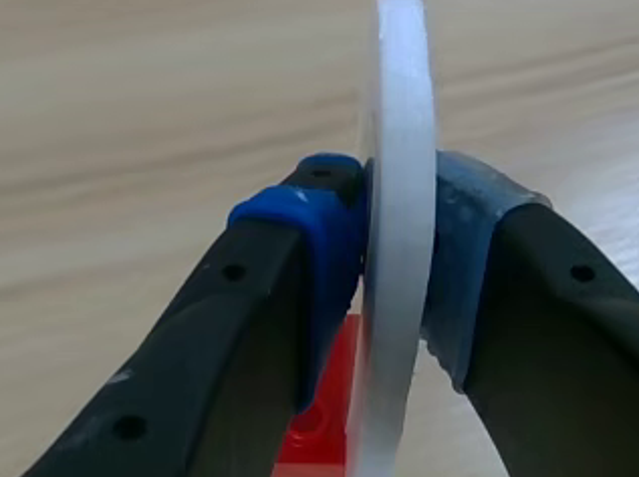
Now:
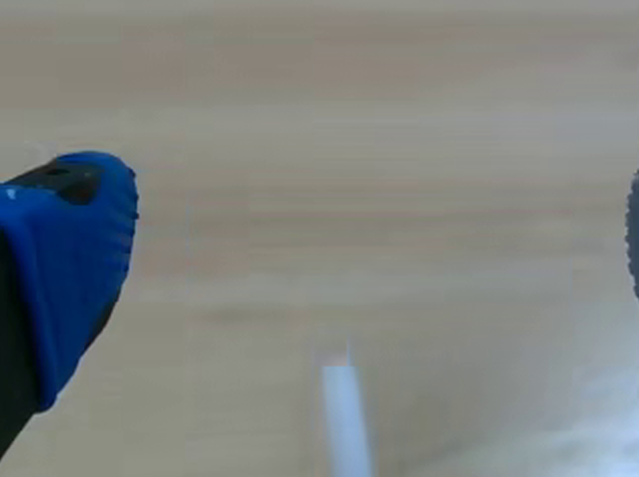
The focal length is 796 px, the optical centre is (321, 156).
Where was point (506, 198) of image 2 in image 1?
[307, 115]
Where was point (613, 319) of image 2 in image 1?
hidden
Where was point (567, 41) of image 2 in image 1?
out of view
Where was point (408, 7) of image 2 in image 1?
out of view
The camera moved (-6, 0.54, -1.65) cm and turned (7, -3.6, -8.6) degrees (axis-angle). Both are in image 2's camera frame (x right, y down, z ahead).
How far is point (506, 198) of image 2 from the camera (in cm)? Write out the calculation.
Match in image 1: (307, 115)
Lens distortion: small
Without the rotation = (307, 115) rotated by (-7, 3.6, 8.6) degrees = (356, 214)
Disparity in x = 356 - 506 = -150 px
Pixels from centre = 356 - 321 = 35 px
Depth = (focal length * move right - pixels from centre * move ahead) / disparity = (796 * (-6) - 35 * (-1.65)) / (-150) = (-4776 - (-57.75)) / (-150) = -4718.25 / (-150) = 31.5 cm
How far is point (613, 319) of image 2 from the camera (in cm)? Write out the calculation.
Match in image 1: hidden, so can't triangulate
Depth by eye ≈ 27.6 cm
